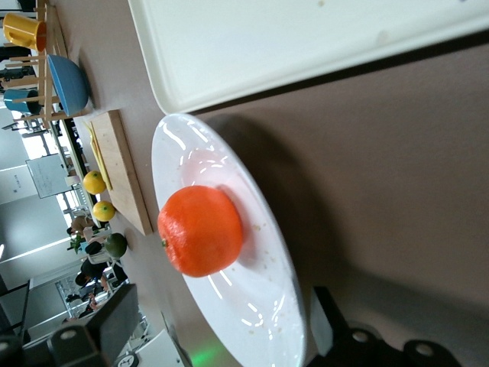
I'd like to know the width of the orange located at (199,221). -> I'd put it at 0.062m.
